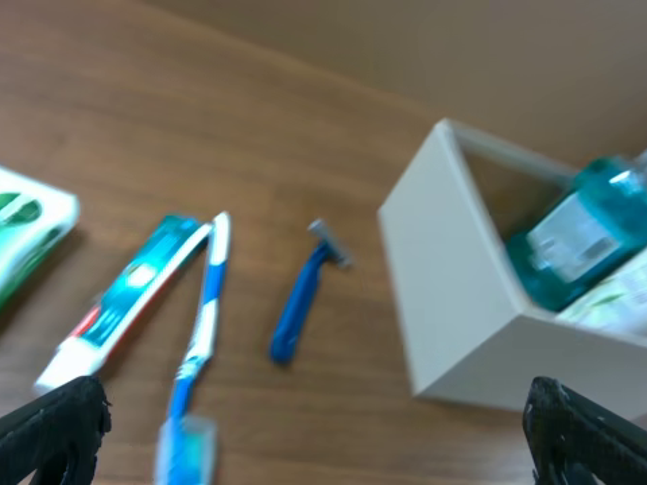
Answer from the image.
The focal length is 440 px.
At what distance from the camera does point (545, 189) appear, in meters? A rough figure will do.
0.40 m
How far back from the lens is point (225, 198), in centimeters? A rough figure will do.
34 cm
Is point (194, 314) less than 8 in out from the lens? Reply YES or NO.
NO
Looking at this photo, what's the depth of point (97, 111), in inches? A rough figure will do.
14 in
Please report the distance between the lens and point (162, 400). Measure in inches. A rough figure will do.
9 in
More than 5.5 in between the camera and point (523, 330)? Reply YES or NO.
YES
